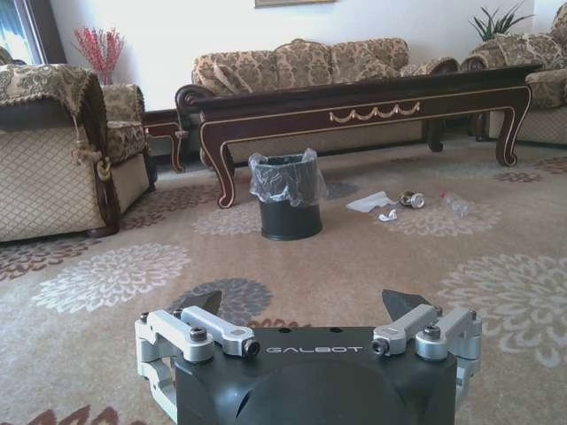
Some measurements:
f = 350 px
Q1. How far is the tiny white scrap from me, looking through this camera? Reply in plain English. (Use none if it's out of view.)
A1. In this image, the depth of the tiny white scrap is roughly 4.4 feet.

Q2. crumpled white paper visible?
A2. yes

